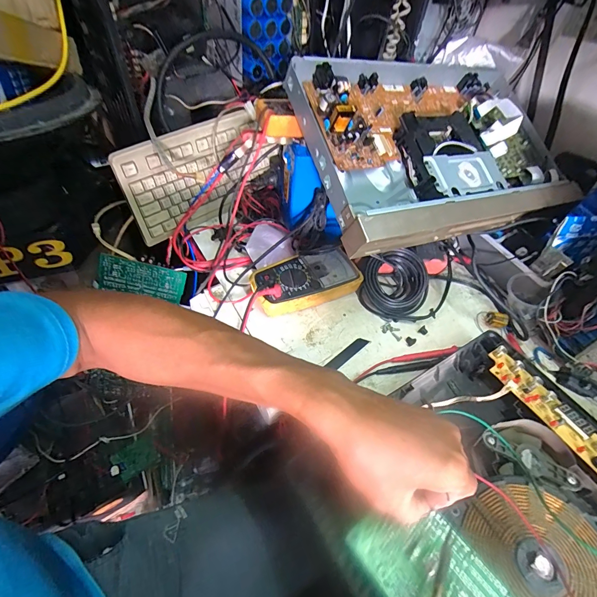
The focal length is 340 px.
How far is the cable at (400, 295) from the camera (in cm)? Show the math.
Endpoints: (395, 250), (395, 321)
Real span ≈ 11.2 cm
Span in pixels = 321 - 250 = 71 px
Depth = focal length × real span / span in pixels = 340 × 11.2 / 71 = 53.6 cm
